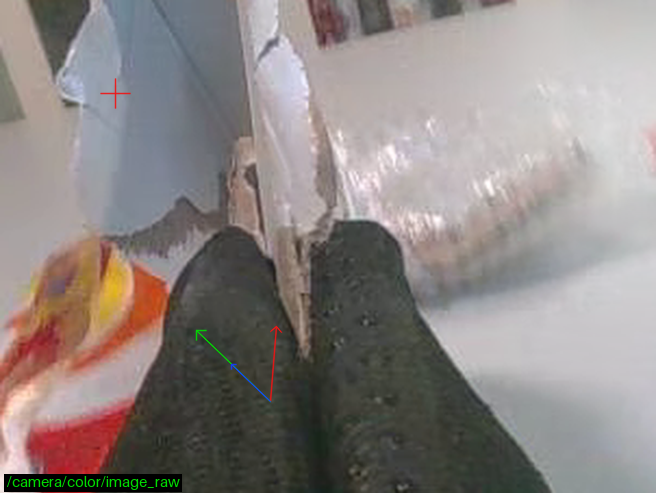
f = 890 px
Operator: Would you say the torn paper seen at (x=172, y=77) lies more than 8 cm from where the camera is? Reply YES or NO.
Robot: YES
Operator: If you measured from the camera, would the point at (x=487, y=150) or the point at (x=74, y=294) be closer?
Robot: The point at (x=74, y=294)
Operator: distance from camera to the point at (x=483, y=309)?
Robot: 30.7 cm
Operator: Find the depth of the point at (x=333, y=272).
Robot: 8.2 cm
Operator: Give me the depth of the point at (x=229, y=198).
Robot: 12.9 cm
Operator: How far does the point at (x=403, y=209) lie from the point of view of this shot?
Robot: 30.6 cm
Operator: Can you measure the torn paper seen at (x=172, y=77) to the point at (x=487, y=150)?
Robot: 19.9 cm
